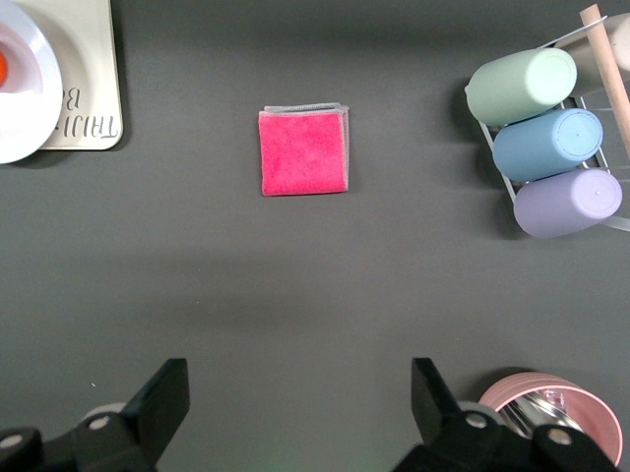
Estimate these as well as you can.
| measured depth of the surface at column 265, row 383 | 62 centimetres. |
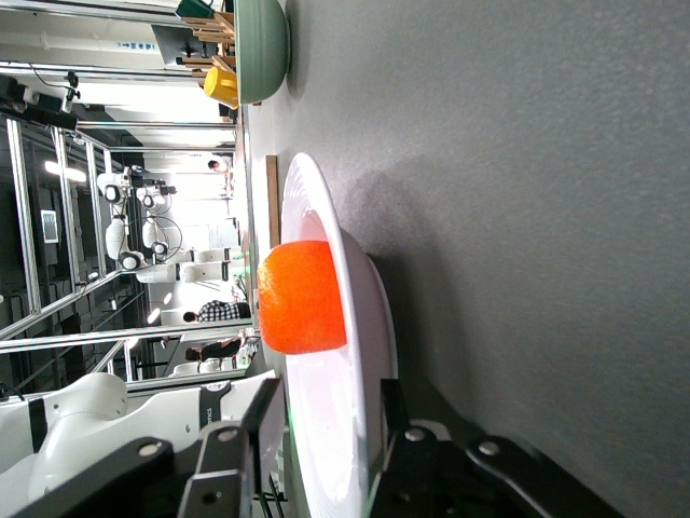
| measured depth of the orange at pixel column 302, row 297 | 21 centimetres. |
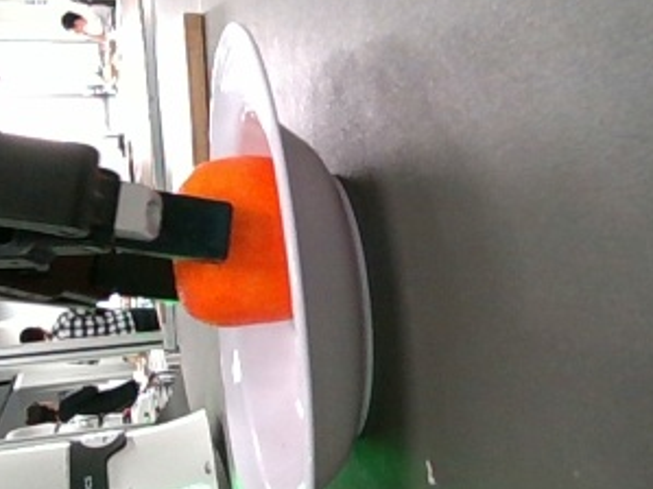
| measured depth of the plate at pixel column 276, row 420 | 37 centimetres. |
